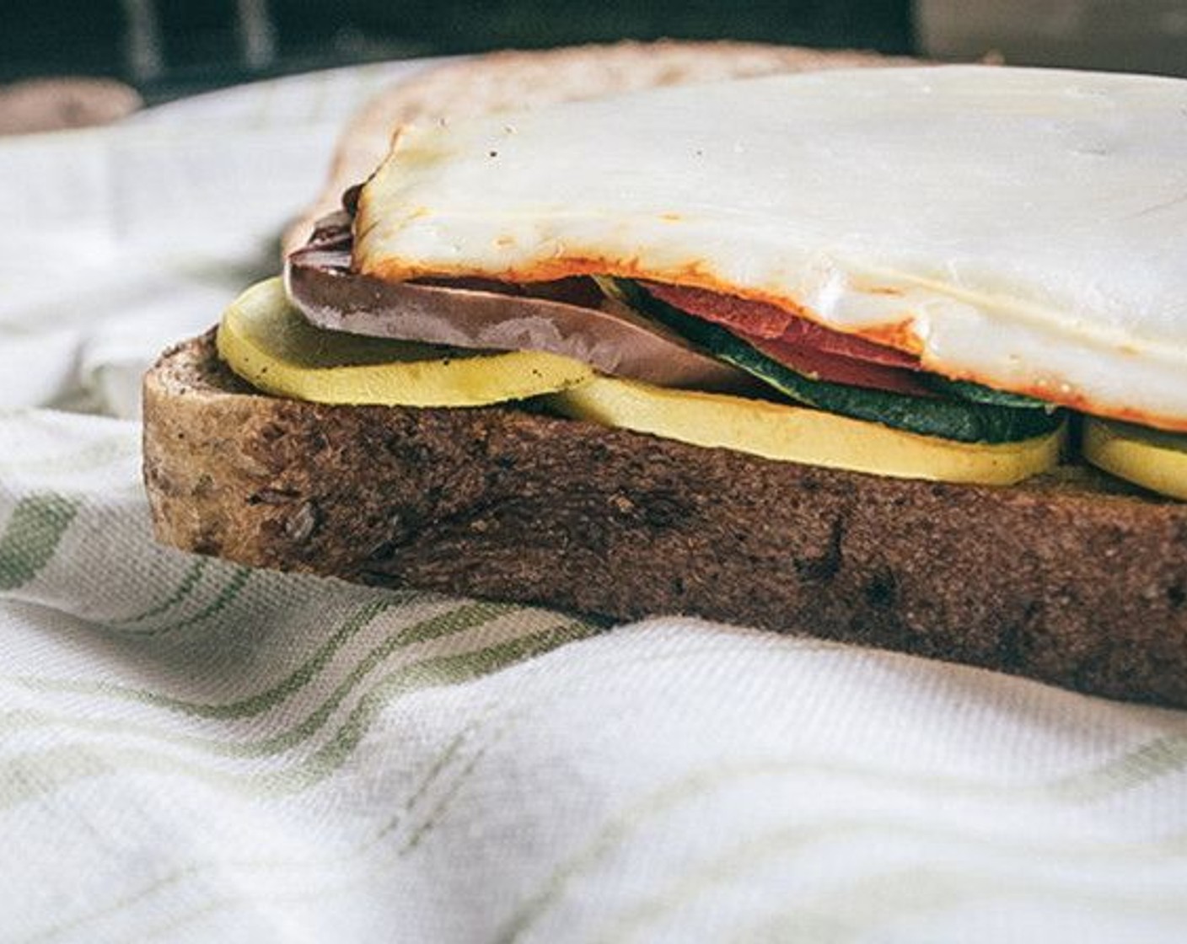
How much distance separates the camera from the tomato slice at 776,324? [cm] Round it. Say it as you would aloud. Thirty-one centimetres.
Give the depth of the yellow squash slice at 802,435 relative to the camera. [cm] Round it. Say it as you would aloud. Thirty-two centimetres.
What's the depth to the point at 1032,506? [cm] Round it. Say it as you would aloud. Thirty-one centimetres.
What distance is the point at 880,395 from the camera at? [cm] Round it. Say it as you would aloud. Thirty-one centimetres.
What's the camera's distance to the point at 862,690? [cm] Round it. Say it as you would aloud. Thirty centimetres.
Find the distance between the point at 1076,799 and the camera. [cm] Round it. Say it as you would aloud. Twenty-nine centimetres.
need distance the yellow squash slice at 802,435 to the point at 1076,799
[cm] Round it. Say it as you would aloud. Five centimetres.
